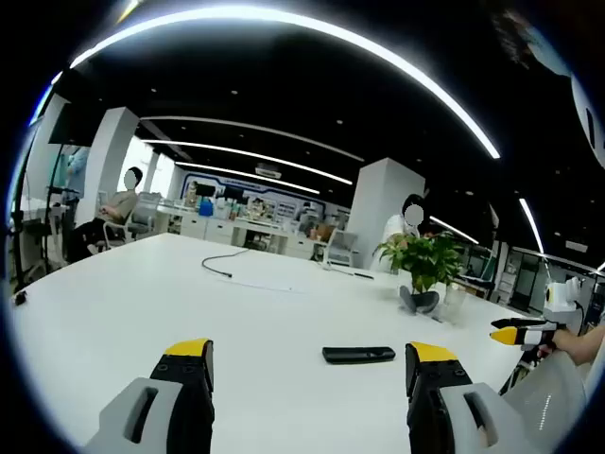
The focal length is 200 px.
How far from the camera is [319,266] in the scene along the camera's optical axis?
1.13 metres

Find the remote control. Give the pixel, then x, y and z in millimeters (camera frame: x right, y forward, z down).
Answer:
(358, 354), at (84, 323, 201)

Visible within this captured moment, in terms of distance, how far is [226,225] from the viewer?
2.53 meters

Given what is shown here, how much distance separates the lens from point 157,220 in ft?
7.23

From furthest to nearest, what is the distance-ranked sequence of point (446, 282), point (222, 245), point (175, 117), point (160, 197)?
point (175, 117) > point (160, 197) > point (222, 245) > point (446, 282)

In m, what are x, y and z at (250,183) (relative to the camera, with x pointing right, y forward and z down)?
(-1.539, 4.620, -1.525)

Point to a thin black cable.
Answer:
[227,274]

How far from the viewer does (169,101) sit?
1982 millimetres

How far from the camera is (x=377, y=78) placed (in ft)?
4.74

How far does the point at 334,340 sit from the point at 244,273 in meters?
0.42

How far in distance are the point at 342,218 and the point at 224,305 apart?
4188 mm

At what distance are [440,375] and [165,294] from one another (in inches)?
19.39

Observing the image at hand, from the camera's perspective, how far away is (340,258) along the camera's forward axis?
2.93 metres

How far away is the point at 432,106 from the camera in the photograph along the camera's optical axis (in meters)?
1.53

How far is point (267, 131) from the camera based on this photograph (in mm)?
3293

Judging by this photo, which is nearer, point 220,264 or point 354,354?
point 354,354

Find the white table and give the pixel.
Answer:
(142, 304)

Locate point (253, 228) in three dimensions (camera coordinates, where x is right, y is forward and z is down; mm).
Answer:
(-866, 2827, -237)

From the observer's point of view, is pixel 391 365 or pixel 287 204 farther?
pixel 287 204

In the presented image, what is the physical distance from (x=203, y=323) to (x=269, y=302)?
0.687ft
